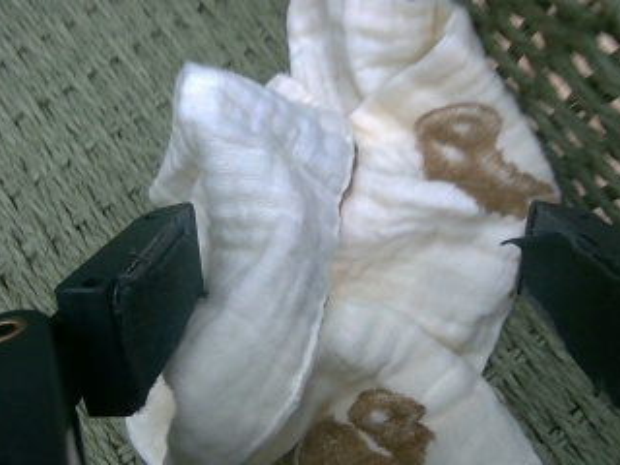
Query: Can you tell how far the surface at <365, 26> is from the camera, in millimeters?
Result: I'd estimate 132 millimeters.
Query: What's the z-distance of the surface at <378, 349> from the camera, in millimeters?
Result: The camera is 101 millimeters from the surface at <378, 349>.
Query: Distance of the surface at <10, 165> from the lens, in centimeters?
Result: Close to 15.9 centimeters.
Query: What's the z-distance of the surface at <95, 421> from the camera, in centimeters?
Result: The camera is 14.0 centimeters from the surface at <95, 421>.
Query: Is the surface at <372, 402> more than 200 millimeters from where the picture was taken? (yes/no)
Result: No.
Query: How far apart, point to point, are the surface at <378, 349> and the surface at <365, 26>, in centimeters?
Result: That's roughly 9.9 centimeters.
